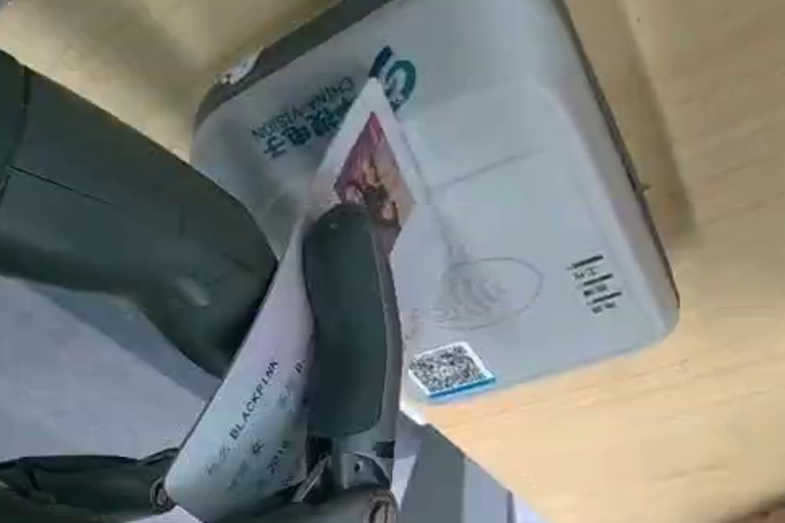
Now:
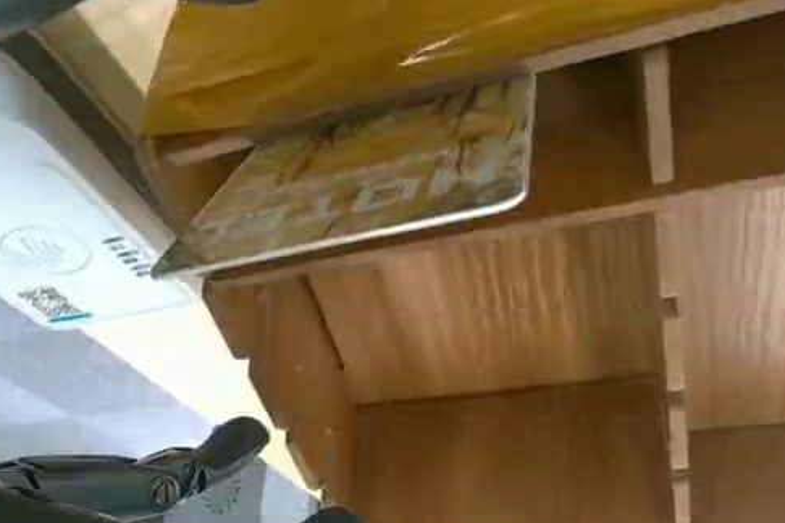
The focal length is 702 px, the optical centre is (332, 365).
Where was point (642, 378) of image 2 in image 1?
out of view
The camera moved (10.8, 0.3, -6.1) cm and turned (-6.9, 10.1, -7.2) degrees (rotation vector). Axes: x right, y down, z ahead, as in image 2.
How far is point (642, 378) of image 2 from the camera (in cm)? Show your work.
Match in image 1: out of view, so can't triangulate
Depth ≈ 20.2 cm
